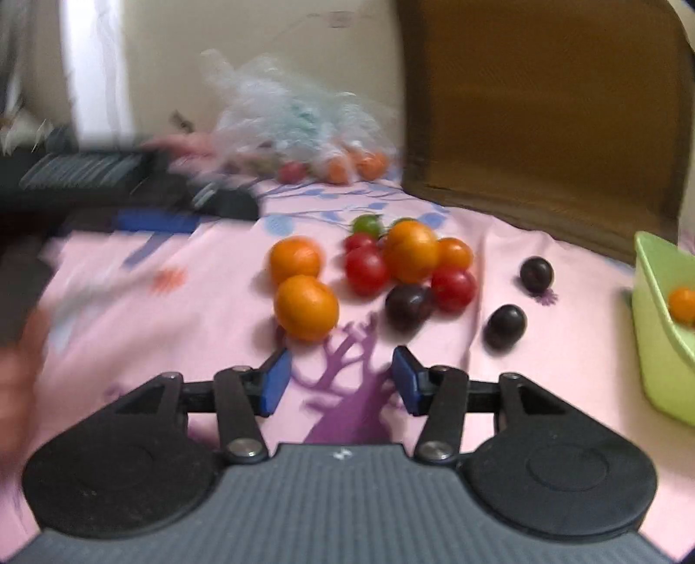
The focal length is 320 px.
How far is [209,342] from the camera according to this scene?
0.171 metres

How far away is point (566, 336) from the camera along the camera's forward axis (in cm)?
16.7

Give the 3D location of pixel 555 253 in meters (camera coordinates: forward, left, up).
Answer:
(0.241, -0.192, 0.021)

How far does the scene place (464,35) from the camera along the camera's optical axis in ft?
0.869

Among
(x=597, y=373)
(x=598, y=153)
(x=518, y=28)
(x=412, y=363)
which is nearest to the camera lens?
(x=412, y=363)

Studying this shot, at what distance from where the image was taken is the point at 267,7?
0.342m

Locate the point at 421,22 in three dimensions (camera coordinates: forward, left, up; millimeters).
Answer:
(278, -95, 293)

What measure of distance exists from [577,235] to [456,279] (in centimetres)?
20.9

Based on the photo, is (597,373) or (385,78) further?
(385,78)

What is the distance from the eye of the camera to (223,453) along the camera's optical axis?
0.054 metres

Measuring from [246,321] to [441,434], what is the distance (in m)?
0.147

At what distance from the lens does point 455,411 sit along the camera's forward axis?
0.070m

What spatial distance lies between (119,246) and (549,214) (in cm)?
44.3

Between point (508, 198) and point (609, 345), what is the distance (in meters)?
0.211

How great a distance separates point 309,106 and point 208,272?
0.265m

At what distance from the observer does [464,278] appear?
0.181m

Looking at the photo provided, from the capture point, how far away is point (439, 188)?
344mm

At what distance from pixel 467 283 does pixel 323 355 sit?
0.304 ft

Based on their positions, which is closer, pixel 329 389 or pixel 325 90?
pixel 329 389

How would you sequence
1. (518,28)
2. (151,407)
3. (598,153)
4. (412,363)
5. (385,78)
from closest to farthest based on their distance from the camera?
1. (151,407)
2. (412,363)
3. (518,28)
4. (598,153)
5. (385,78)

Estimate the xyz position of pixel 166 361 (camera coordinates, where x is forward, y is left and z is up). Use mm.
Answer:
(159, 97, -48)

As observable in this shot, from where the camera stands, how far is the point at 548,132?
280 millimetres
